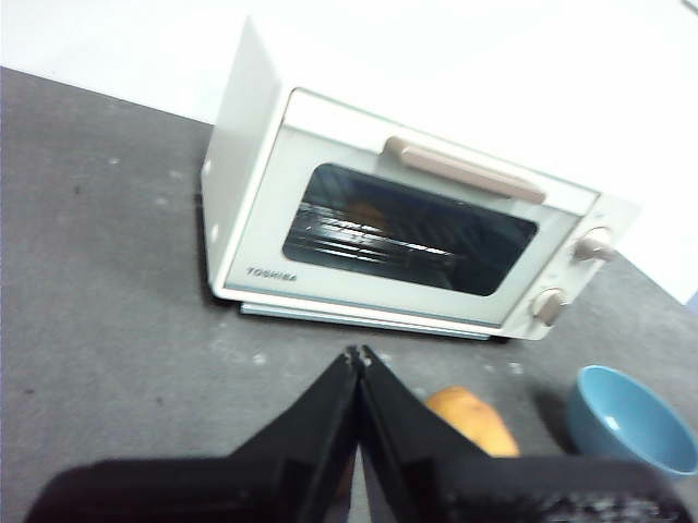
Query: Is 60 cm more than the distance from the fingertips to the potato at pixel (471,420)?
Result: yes
